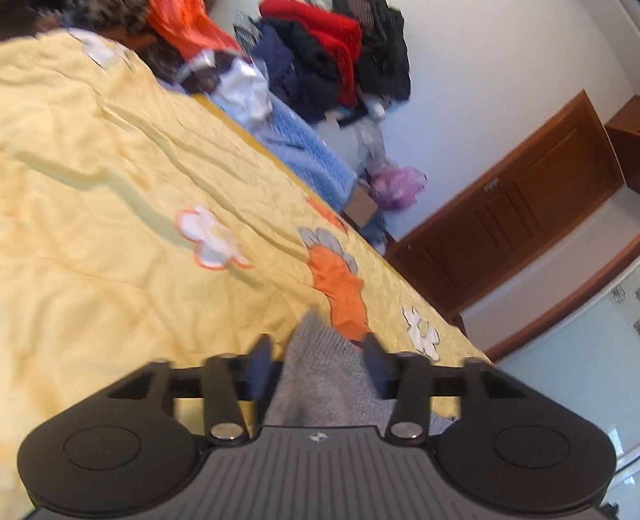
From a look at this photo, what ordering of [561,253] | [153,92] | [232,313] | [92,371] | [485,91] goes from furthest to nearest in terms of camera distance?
[561,253] > [485,91] > [153,92] > [232,313] > [92,371]

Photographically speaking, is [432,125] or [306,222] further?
[432,125]

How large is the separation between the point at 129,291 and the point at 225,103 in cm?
41.0

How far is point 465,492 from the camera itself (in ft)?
0.124

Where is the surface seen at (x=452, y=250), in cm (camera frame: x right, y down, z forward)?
(101.5, -7.3, 220.1)

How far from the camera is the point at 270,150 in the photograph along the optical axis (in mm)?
479

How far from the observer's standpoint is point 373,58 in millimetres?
1314

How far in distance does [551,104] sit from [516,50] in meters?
0.462

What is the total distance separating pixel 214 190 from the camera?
0.868ft

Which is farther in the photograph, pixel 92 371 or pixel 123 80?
pixel 123 80

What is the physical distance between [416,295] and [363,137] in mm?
1174

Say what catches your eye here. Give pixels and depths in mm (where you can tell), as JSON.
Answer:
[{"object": "purple plastic bag", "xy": [393, 187], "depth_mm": 1757}, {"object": "grey knit garment", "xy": [321, 380]}, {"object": "orange bag", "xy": [185, 23], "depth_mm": 403}, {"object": "yellow bedsheet", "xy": [96, 240], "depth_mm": 152}, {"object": "light blue blanket", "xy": [304, 155], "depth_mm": 534}, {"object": "brown wooden door", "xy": [505, 223], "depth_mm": 2015}]

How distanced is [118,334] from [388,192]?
5.783 feet

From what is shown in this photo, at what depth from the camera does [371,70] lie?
1.321 metres

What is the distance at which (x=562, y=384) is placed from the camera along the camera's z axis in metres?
0.879

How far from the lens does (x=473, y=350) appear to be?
58.3 cm

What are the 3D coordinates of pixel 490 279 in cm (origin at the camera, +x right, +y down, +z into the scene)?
(141.7, 15.3, 226.6)

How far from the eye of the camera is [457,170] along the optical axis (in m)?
1.933
